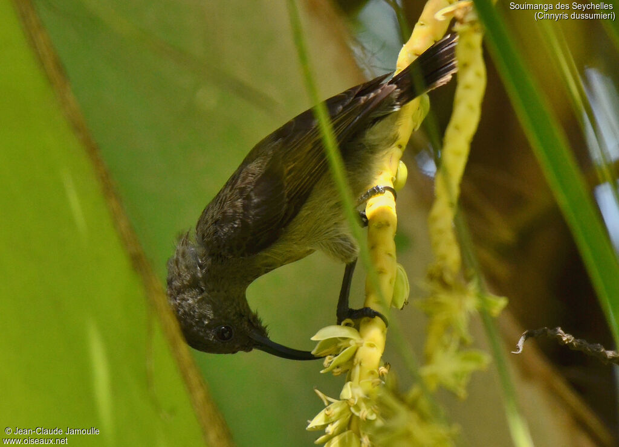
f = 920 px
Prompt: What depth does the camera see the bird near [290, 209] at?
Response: 206 millimetres.

